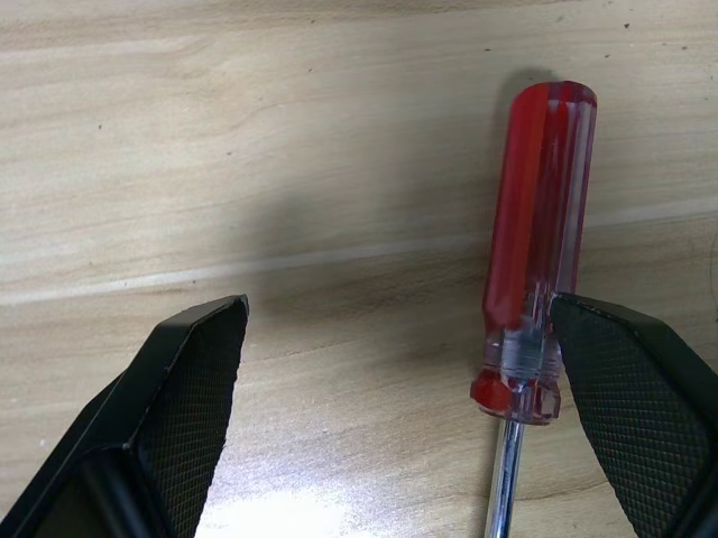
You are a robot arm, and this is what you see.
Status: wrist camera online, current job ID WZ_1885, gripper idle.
- So how far away from us is the surface at (636, 188) in this picture? Report lengths in centimeters. Reply in plain English.
- Its depth is about 13.0 centimetres.
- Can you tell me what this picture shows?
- A screwdriver with a red and clear handle lies on a light wooden surface, with two dark gripper fingers reaching in from the lower edges.
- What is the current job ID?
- The current job ID is WZ_1885.
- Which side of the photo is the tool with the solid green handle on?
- The tool's handle is red and clear rather than green, and it is on the right side of the photo.
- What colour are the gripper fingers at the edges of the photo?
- The gripper fingers are black.
- From this vantage point, how far off is the handle seen at (539, 235)? Report lengths in centimeters. Reply in plain English.
- The handle seen at (539, 235) sits about 11.3 centimetres away.
